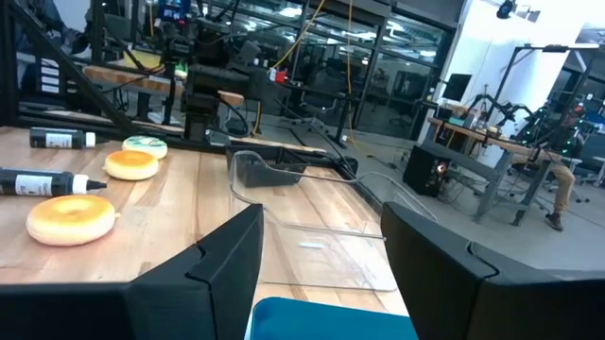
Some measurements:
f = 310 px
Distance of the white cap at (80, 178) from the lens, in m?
It's 0.42 m away.

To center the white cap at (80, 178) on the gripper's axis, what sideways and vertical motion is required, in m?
You'd move 0.32 m left and 0.11 m down.

